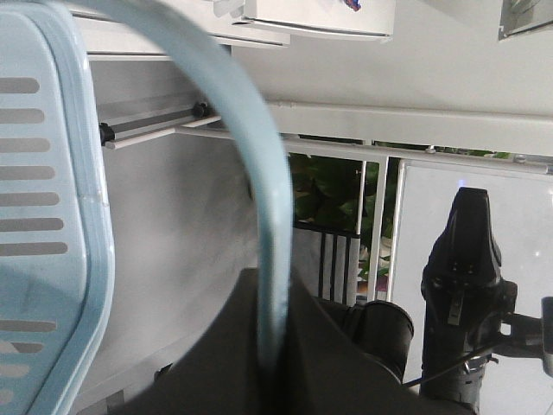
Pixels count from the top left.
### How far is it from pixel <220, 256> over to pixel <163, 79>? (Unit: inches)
Somewhere around 35.9in.

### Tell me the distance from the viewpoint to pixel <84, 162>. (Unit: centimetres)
Approximately 25.2cm.

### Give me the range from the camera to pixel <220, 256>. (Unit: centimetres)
Estimated at 201.0cm.

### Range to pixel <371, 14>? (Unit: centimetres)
Depth: 95.3cm.

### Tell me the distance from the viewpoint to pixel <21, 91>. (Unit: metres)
I'd estimate 0.236m.

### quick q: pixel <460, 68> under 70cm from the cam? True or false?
False

